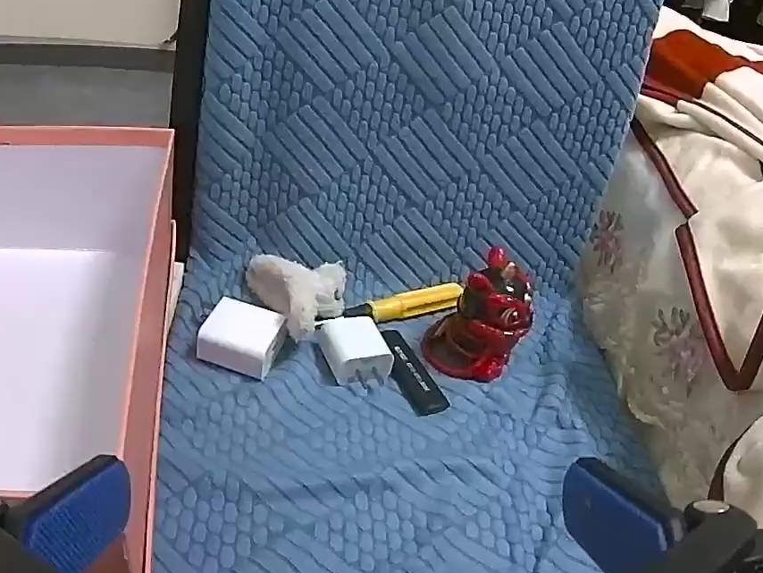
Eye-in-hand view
Can you tell me if the white cube adapter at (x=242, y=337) is narrow enough for a gripper that opens to 9.8 cm?
Answer: yes
answer left or right: which way must the white cube adapter move to be horizontally centred in the image?
Answer: right
